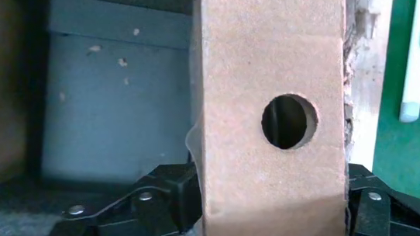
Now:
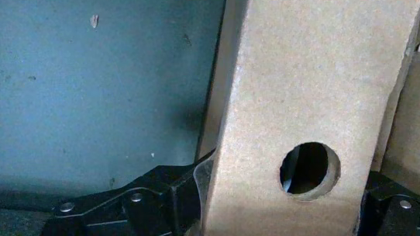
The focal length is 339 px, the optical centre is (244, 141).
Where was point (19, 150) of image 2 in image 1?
[87, 157]
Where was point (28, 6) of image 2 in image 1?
[92, 77]
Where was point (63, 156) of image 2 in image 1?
[111, 158]
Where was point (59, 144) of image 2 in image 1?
[109, 151]
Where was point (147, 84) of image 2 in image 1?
[157, 112]
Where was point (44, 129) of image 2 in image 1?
[101, 143]
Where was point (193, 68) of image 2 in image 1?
[183, 101]
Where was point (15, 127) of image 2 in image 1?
[85, 143]
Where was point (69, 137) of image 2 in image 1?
[115, 147]
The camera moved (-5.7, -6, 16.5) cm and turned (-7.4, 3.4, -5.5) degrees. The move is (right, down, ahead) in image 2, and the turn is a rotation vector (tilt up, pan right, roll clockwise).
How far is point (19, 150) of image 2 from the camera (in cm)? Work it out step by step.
Same point in image 1: (87, 157)
Lens distortion: small
Corrected for the turn = (87, 157) rotated by (7.4, -3.4, 5.5) degrees = (62, 96)
Parallax in y = 96 - 150 = -54 px
Pixels from centre = 96 - 141 = -45 px
Depth = (focal length * move down - pixels from centre * move ahead) / parallax = (339 * (-6) - (-45) * 16.5) / (-54) = (-2034 - (-742.5)) / (-54) = -1291.5 / (-54) = 23.9 cm
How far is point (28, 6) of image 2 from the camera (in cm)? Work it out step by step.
Same point in image 1: (92, 77)
Lens distortion: small
Corrected for the turn = (92, 77) rotated by (7.4, -3.4, 5.5) degrees = (70, 11)
Parallax in x = 70 - 28 = 42 px
Pixels from centre = 70 - 244 = -174 px
Depth = (focal length * move right - pixels from centre * move ahead) / parallax = (339 * (-5.7) - (-174) * 16.5) / 42 = (-1932.3 - (-2871)) / 42 = 938.7 / 42 = 22.4 cm
